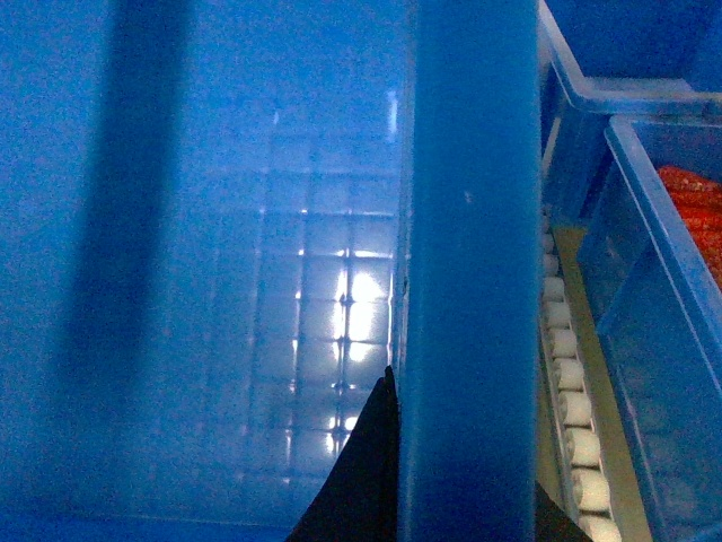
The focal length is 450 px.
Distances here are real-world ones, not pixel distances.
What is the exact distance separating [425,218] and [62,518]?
244 millimetres

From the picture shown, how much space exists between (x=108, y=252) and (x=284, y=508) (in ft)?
0.508

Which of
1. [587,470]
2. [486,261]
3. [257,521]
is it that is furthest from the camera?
[587,470]

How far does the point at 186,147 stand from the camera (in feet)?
0.791

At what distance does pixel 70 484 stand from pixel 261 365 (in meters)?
0.110

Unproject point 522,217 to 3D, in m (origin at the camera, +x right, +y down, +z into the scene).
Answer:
(0.021, -0.008, 0.061)

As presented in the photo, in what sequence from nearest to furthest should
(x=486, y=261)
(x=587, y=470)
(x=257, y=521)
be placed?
(x=486, y=261), (x=257, y=521), (x=587, y=470)

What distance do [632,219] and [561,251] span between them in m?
0.154

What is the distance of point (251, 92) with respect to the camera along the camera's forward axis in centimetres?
23.8

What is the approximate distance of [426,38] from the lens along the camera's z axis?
6.3 cm

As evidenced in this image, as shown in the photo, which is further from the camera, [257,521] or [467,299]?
[257,521]

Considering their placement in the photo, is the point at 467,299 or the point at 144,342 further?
the point at 144,342

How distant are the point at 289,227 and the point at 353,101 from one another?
0.259 feet

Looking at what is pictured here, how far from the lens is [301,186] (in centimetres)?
22.9

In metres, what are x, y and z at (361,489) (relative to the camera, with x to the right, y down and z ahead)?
(-0.001, 0.031, 0.067)

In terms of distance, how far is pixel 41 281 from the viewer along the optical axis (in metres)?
0.236

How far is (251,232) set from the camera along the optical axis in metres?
0.224

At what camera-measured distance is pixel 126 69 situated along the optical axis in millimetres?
245

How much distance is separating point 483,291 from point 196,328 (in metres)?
0.184

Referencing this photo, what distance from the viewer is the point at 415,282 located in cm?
6.2

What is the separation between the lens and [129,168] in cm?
23.8

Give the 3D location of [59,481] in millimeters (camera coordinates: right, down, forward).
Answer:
(-149, 98, 216)

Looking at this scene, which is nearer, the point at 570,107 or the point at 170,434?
the point at 170,434
